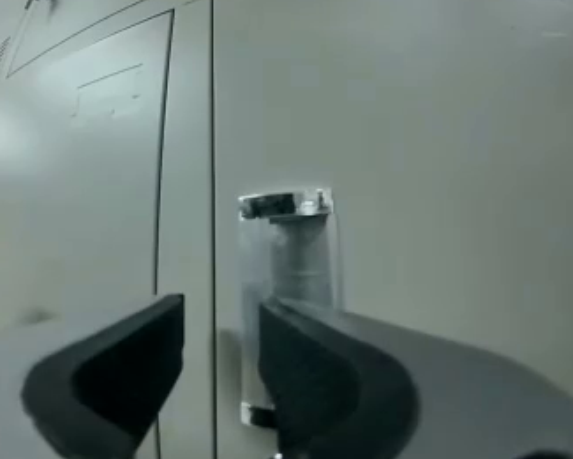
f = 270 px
Depth reading at the point at (374, 136), in cm?
11.5 centimetres
What's the depth of the point at (316, 180) in this frame, in cm?
11.8 centimetres
Which is nearer to us in this shot, the point at (66, 221) or the handle at (288, 242)?
the handle at (288, 242)
Tell which is farther away: the point at (328, 188) or the point at (34, 195).
the point at (34, 195)
Between the handle at (288, 242) and the point at (328, 188), what's the distance, in cm?
2.9 centimetres
